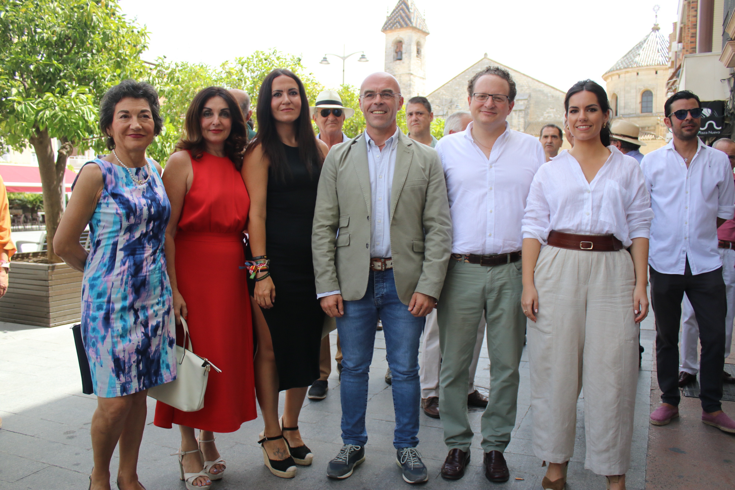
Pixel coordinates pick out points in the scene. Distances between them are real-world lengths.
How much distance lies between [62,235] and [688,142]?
401 centimetres

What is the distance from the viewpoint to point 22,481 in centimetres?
289

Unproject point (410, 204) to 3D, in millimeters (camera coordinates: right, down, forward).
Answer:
(240, -225, 2930)

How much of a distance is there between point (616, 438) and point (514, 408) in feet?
1.79

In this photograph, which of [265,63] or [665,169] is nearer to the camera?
[665,169]

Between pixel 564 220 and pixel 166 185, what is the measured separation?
2.13 metres

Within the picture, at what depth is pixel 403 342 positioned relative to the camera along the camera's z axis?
118 inches

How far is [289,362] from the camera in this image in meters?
3.10

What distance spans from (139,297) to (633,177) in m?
2.60

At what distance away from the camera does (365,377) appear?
309 centimetres

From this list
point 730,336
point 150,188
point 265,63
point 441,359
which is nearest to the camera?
point 150,188

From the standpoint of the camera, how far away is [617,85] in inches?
2115

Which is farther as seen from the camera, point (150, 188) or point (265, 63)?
point (265, 63)

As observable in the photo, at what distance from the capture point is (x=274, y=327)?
10.0ft

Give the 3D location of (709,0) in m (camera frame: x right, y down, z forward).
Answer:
(8.12, -5.81, 12.45)

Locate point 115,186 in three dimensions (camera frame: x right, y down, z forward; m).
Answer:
(-1.20, -0.28, 2.51)

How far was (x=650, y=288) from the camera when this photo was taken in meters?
4.36

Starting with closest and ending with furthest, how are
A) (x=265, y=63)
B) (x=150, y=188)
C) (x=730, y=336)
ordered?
(x=150, y=188) → (x=730, y=336) → (x=265, y=63)

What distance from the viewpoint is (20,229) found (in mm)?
25109

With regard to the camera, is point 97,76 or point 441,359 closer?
point 441,359

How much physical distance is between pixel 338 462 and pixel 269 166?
173cm

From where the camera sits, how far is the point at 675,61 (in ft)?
74.8

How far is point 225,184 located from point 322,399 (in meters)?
2.04
